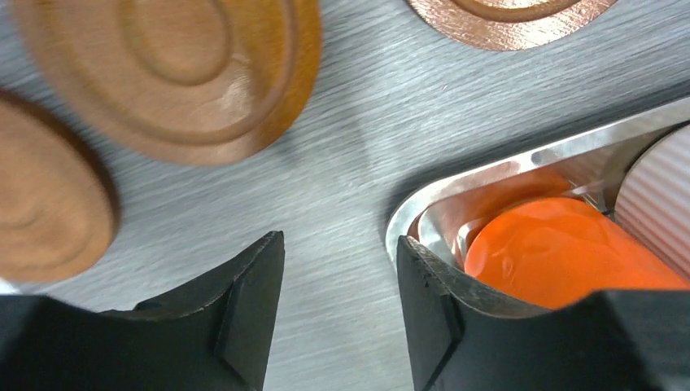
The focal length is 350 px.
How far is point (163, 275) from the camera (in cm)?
21.0
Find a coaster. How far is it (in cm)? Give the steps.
Pixel: (185, 73)
Edges: (51, 83), (313, 83)
Size in pixels = 313 − 51 = 262 px
Real size ≈ 10.4 cm
Distance = focal length × real size / size in pixels = 350 × 10.4 / 262 = 13.9 cm
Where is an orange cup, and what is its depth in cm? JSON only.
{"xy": [552, 252], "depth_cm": 15.6}
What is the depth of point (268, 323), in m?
0.120
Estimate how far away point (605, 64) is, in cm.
15.7
